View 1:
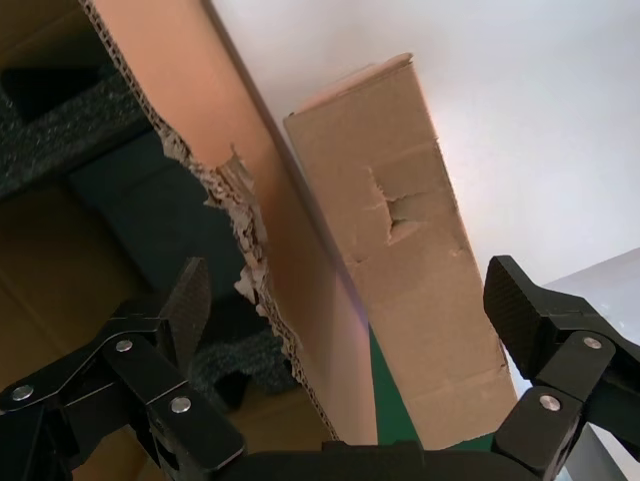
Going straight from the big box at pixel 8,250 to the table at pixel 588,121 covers 0.558 m.
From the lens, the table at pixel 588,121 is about 0.382 m away.
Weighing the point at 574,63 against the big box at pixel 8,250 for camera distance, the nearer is the point at 574,63.
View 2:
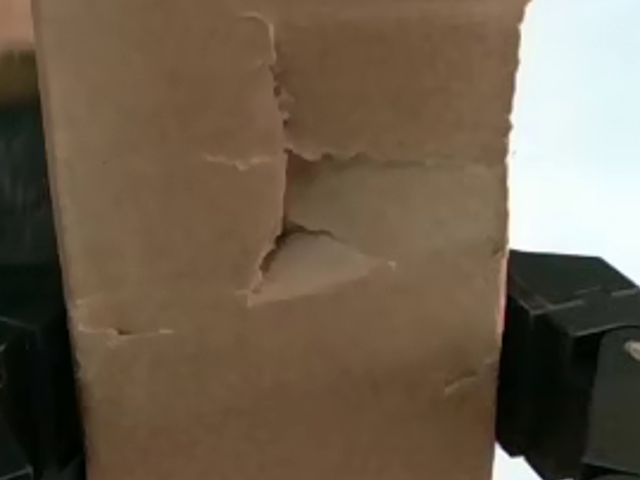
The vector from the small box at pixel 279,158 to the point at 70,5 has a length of 0.030 m.
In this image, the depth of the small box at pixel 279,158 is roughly 0.122 m.
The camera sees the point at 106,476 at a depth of 0.138 m.
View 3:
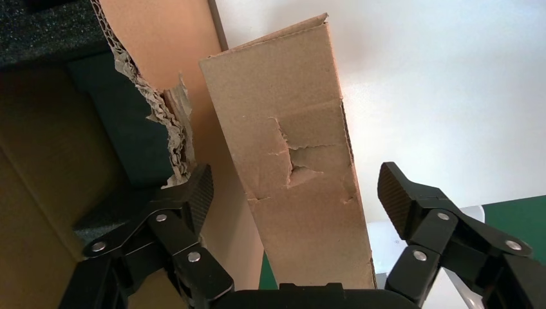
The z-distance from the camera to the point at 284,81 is 0.113 m.
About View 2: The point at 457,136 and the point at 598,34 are 0.447 m apart.
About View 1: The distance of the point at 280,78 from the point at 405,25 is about 0.114 m.
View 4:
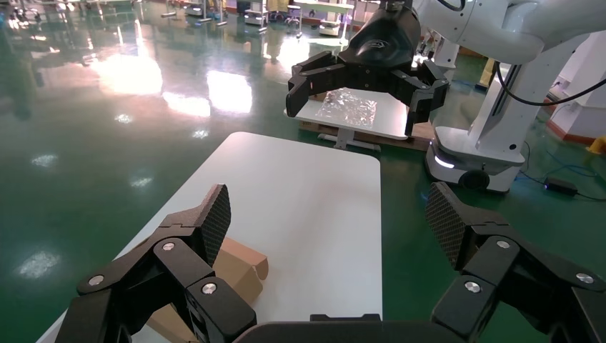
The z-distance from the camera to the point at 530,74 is 0.779 m.
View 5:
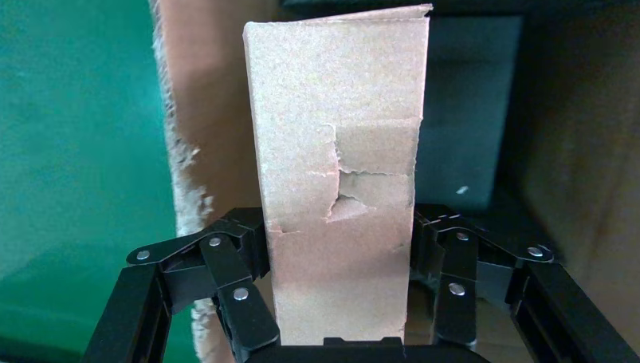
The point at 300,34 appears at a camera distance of 0.107 m.
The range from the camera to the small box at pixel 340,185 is 0.125 m.
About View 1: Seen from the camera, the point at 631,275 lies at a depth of 0.726 m.
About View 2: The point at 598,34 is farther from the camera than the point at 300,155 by 0.420 m.
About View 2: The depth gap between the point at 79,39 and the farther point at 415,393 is 0.024 m.
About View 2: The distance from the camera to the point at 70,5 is 0.112 m.
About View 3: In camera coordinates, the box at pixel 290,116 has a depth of 0.119 m.
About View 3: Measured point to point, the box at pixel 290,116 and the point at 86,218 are 0.444 m apart.
